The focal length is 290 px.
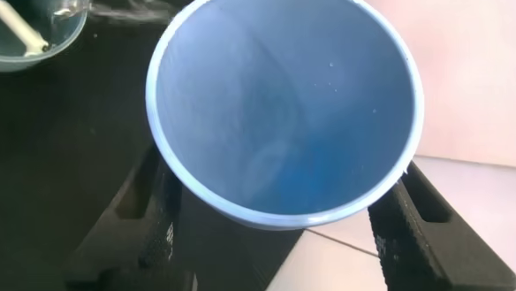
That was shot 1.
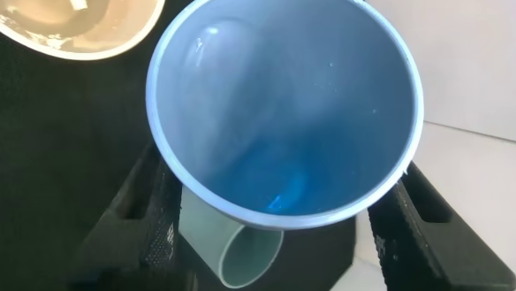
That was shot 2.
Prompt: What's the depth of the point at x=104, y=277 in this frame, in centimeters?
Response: 6.2 cm

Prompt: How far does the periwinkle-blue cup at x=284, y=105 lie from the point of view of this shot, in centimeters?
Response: 13.3 cm

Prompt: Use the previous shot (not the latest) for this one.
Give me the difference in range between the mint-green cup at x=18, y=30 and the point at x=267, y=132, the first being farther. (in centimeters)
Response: 4.5 cm

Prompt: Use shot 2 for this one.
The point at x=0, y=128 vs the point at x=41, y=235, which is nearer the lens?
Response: the point at x=0, y=128

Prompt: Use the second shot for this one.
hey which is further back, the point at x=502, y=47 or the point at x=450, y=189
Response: the point at x=450, y=189

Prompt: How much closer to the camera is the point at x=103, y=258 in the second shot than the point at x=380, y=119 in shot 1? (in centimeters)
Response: 3.3 cm

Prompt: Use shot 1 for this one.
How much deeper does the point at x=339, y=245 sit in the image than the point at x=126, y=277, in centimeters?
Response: 37.8 cm

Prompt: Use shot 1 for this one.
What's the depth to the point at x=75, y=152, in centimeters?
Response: 23.8 cm

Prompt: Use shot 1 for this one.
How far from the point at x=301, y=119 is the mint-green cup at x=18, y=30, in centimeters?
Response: 20.1 cm

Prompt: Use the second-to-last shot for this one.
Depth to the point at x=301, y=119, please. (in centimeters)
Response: 13.7 cm

